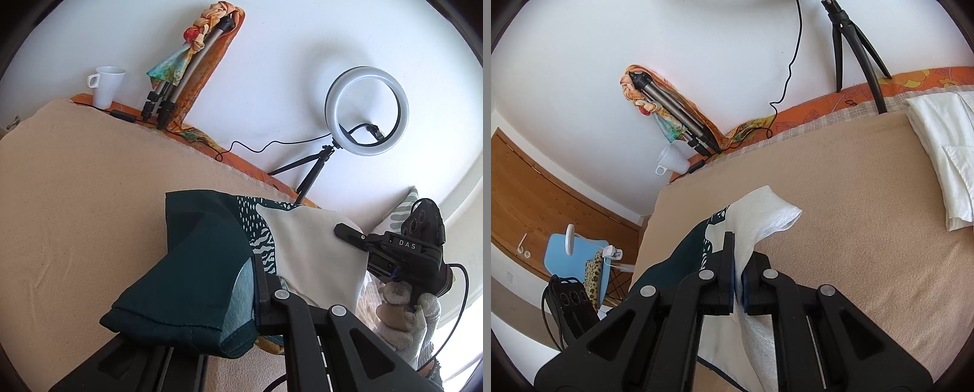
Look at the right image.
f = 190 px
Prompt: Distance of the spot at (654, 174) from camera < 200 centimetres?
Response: Yep.

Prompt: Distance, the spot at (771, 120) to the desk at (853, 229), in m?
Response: It comes to 0.329 metres.

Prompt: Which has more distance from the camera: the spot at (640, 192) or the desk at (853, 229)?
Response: The farther one is the spot at (640, 192).

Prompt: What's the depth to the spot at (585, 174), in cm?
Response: About 110.5 centimetres.

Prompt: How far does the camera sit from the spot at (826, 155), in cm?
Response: Looks like 26.8 centimetres.

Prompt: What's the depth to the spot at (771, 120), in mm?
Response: 427 millimetres from the camera.

